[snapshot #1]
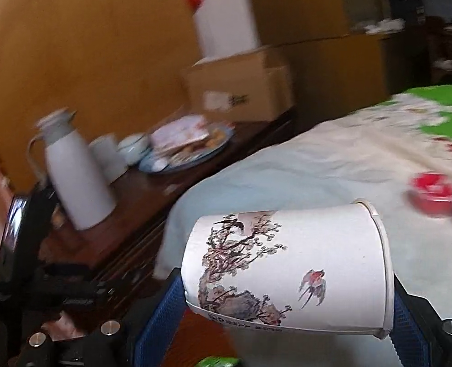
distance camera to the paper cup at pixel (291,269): 0.093 m
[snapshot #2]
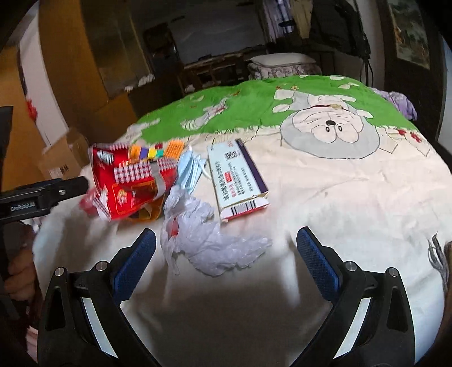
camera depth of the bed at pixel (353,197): 0.132 m
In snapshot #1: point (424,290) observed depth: 0.171 m
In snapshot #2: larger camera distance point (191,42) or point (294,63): Point (191,42)
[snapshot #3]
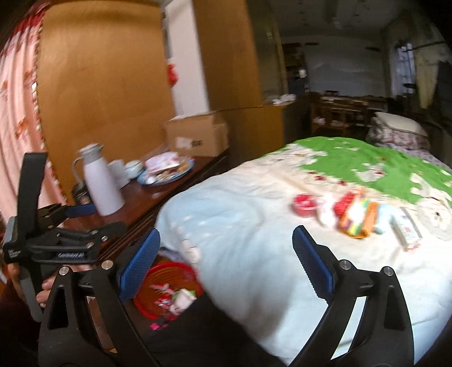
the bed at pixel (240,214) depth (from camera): 0.378 m
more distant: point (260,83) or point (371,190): Point (260,83)
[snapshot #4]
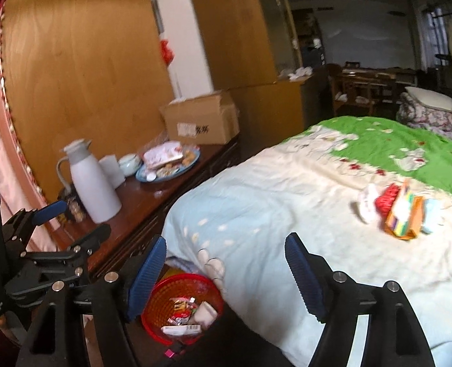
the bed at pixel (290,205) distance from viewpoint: 0.356 m
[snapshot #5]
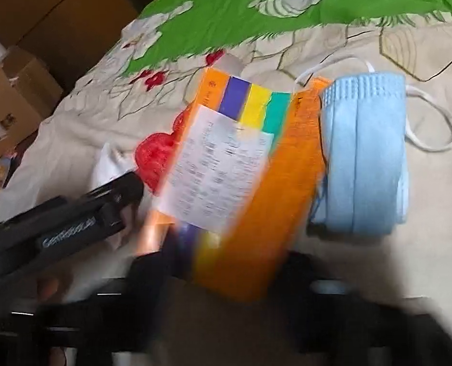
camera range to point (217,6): 0.330 m
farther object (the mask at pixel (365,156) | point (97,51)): Point (97,51)
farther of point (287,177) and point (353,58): Point (353,58)
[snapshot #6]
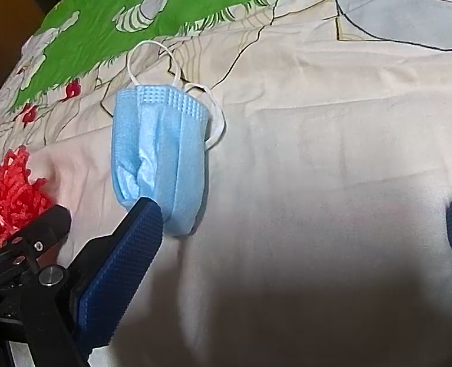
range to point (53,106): 0.309 m
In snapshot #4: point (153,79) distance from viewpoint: 1.091 m
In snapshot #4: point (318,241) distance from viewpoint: 0.275 m
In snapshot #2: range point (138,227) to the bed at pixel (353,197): 0.230 m
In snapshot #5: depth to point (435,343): 0.050 m
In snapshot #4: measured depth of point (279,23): 1.024 m
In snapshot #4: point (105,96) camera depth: 0.838 m
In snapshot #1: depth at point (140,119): 1.103 m
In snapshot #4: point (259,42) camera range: 0.867 m
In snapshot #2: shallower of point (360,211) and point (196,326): Point (196,326)
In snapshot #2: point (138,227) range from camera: 0.178 m
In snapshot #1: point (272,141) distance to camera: 1.036 m
